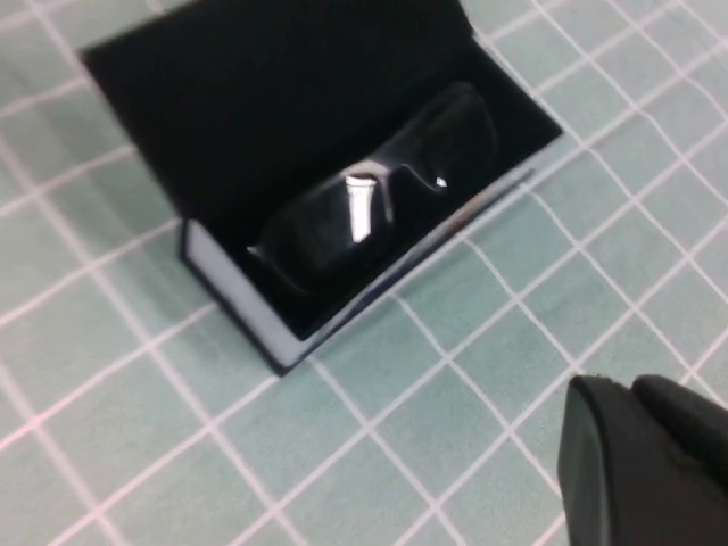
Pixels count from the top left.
What's the distance from my viewpoint to the surface at (48,65)? 30.4 centimetres
what is the distance from camera to the surface at (522,236) minus the distance to the surface at (184,336) 6.0 centimetres
What's the camera's distance to the surface at (38,257)? 27.1 centimetres
What's the camera's distance to the case @ (261,91)? 26.9 centimetres
Report the depth value at the surface at (223,372). 27.1 centimetres
What's the range from the camera to the surface at (469,160)? 29.9 centimetres
